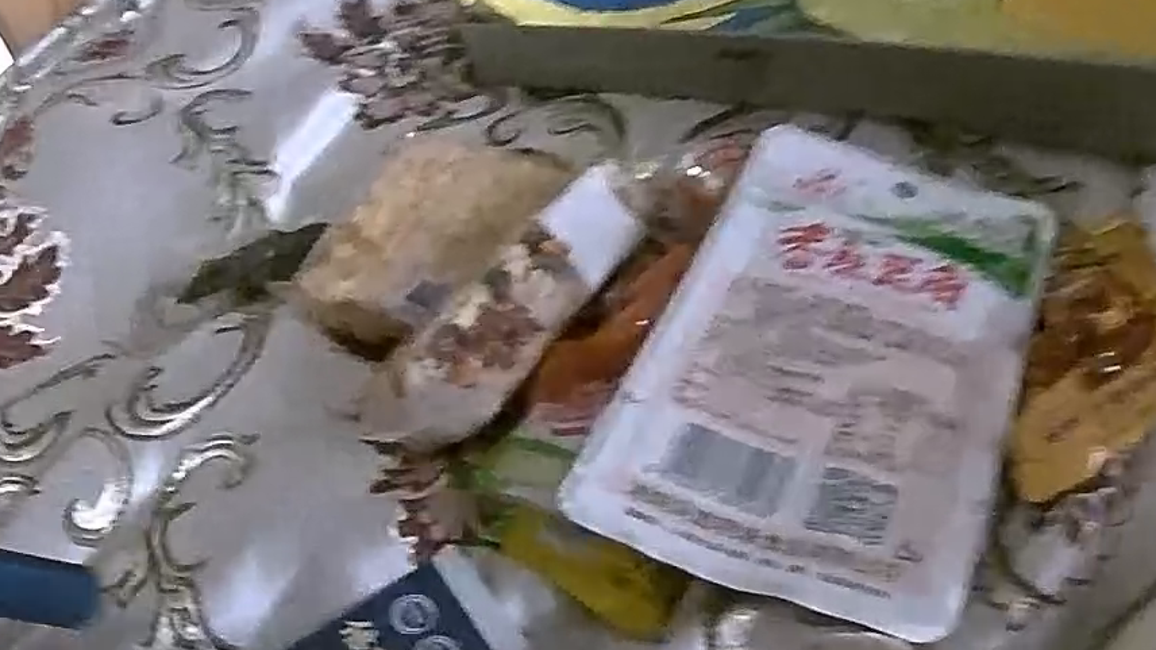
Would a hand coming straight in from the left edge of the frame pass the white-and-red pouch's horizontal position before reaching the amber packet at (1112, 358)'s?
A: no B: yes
B: yes
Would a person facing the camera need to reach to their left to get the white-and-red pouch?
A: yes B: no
A: yes
